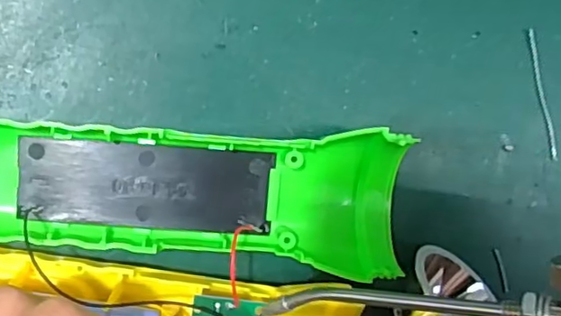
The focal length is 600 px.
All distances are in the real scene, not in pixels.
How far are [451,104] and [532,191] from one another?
49mm

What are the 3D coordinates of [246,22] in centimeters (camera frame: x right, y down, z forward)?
(-1.3, -5.0, 22.9)

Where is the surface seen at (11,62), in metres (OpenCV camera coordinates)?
(-0.099, -0.035, 0.212)

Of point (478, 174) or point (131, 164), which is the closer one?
point (131, 164)

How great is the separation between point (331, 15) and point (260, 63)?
0.104 feet

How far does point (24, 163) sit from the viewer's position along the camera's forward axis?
0.690ft

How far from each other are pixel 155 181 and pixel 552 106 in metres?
0.156

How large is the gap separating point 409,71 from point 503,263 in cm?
8.6

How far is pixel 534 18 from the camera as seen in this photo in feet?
0.821

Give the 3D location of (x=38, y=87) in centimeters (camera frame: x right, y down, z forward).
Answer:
(-9.0, -2.6, 21.5)

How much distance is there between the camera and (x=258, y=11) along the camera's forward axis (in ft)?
0.753

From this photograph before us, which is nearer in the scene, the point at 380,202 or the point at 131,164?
the point at 131,164

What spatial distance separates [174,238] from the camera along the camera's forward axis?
0.217 meters

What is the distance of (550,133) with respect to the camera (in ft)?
0.833

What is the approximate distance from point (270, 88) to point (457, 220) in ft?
0.303

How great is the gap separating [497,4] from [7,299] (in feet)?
0.669

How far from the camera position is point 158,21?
0.223m

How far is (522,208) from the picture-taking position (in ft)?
0.839

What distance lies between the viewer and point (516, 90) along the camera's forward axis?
250mm

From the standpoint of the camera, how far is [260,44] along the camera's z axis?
0.230m

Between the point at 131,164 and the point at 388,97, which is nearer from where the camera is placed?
the point at 131,164
